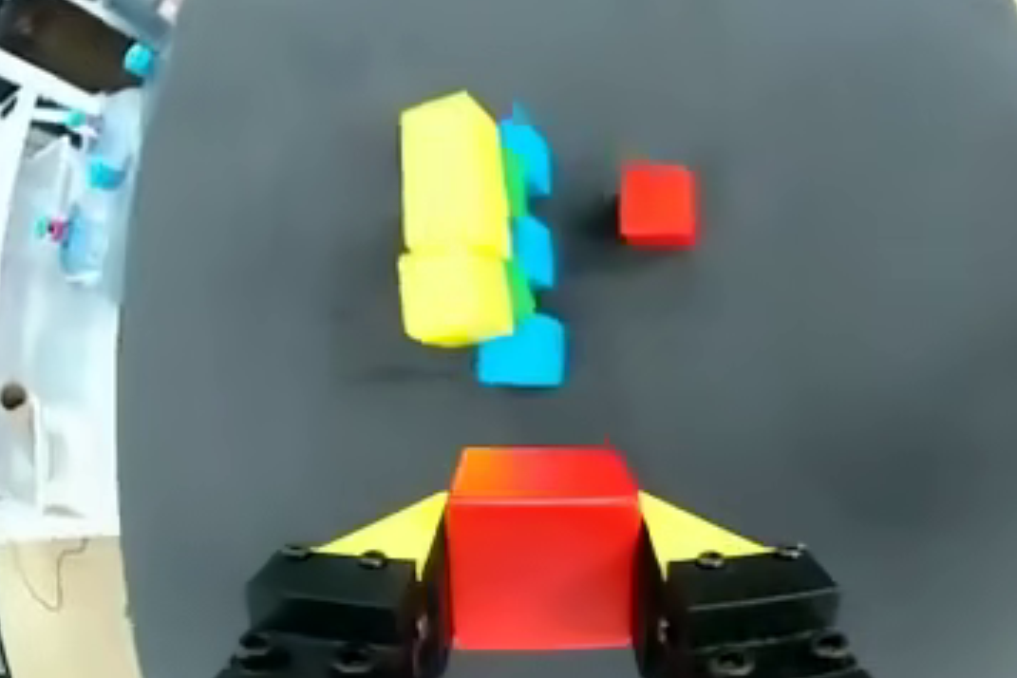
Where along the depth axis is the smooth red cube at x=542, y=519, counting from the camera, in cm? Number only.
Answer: 8.8
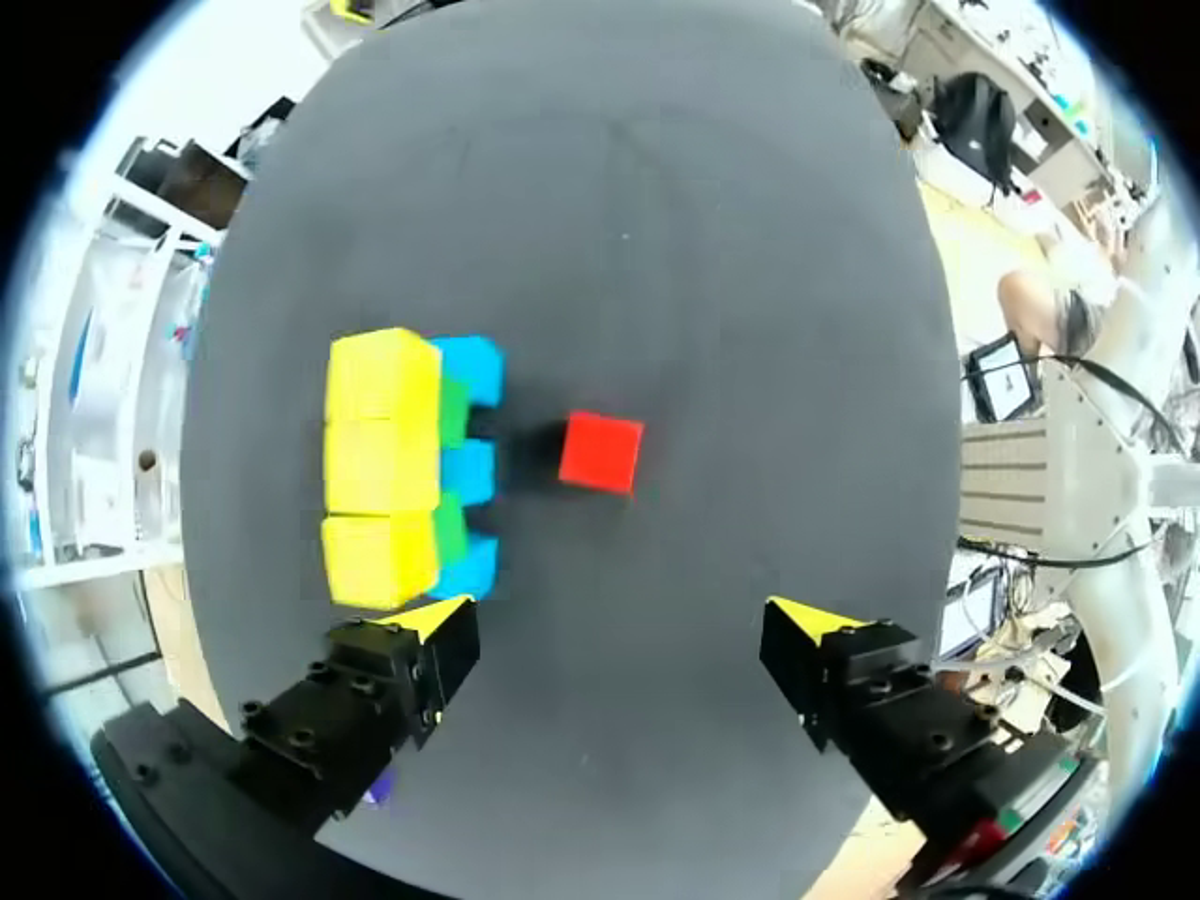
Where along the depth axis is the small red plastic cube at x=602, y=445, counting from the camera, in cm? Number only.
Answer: 16.5
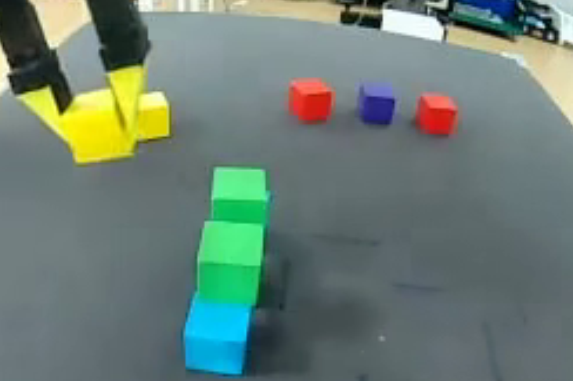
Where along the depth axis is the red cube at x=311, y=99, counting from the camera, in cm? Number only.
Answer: 43.9
